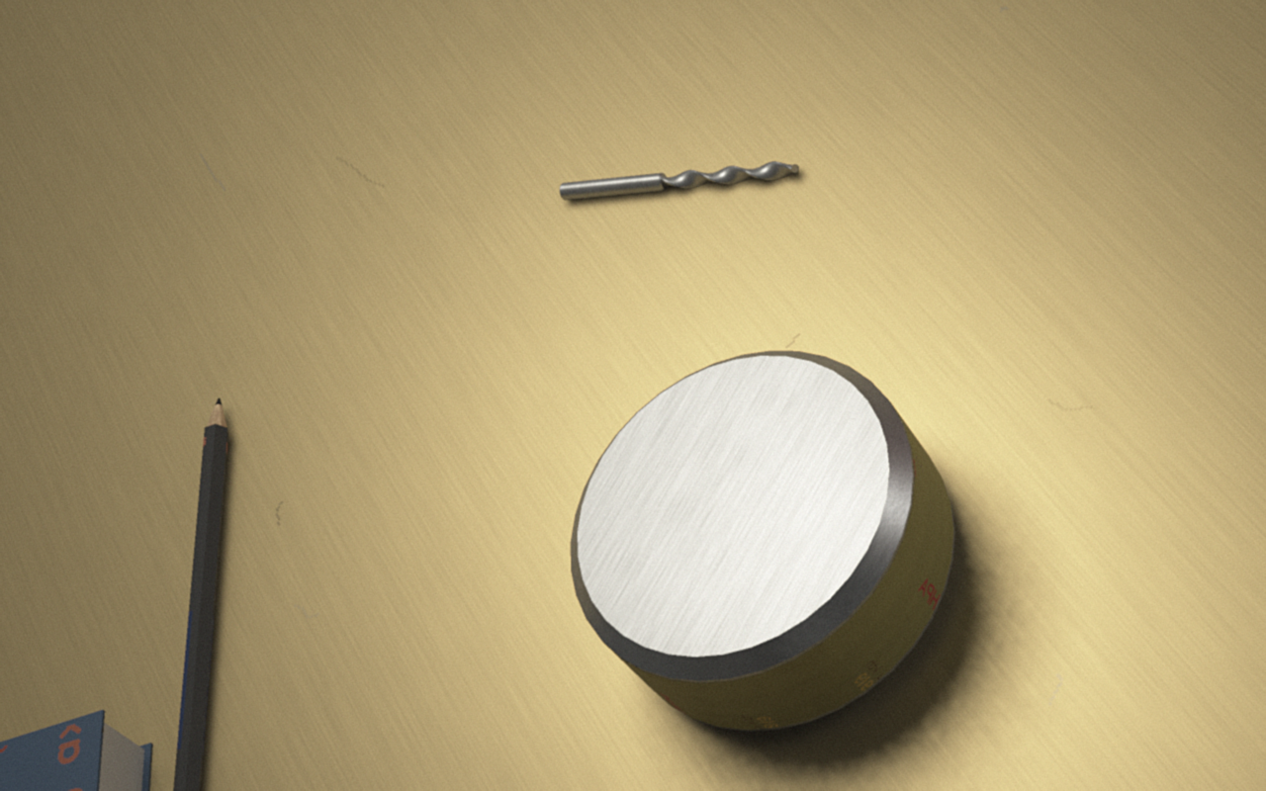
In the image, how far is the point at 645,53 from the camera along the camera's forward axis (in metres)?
0.690

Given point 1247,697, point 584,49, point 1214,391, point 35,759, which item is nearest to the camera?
point 1247,697

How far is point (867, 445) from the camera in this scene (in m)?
0.539

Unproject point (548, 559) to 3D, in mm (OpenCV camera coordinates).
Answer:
(-21, 41, 610)

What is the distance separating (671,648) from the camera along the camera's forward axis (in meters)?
0.535

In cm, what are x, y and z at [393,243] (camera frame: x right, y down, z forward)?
(-6.9, -4.3, 69.6)

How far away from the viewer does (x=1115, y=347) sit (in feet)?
1.857

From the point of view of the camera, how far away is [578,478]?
619mm

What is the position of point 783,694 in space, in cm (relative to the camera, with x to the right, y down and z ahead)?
(3.3, 6.6, 53.5)

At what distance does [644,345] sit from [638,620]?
0.360 feet

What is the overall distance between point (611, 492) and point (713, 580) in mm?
39

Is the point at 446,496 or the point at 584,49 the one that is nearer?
the point at 446,496

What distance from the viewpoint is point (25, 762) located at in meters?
0.623

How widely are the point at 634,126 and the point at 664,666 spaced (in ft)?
0.639

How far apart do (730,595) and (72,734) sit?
0.191 meters

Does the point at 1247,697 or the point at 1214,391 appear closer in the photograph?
the point at 1247,697

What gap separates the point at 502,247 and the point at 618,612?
0.160m

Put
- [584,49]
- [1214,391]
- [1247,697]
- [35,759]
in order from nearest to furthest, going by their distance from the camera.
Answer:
[1247,697] → [1214,391] → [35,759] → [584,49]

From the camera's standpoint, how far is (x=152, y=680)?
2.130 ft

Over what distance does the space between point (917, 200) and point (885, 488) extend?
4.39 inches

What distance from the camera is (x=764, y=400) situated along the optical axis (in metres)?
0.559

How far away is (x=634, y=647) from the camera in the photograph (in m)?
0.541
